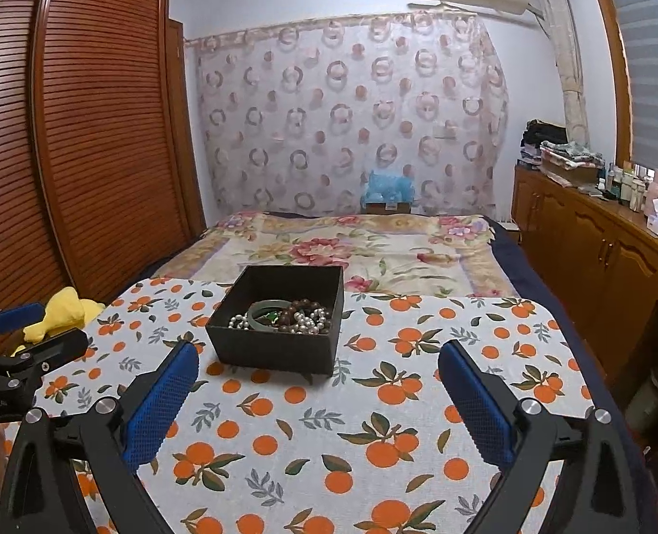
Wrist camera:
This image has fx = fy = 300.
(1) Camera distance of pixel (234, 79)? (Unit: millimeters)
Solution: Roughly 1836 mm from the viewpoint.
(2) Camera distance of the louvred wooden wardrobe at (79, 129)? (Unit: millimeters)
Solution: Roughly 651 mm from the viewpoint.
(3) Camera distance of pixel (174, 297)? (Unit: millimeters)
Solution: Roughly 426 mm from the viewpoint.
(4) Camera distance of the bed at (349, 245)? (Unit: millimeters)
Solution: Roughly 1251 mm from the viewpoint.
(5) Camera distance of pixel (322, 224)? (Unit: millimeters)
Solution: Roughly 1460 mm from the viewpoint.
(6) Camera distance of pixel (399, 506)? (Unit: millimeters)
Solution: Roughly 160 mm from the viewpoint.
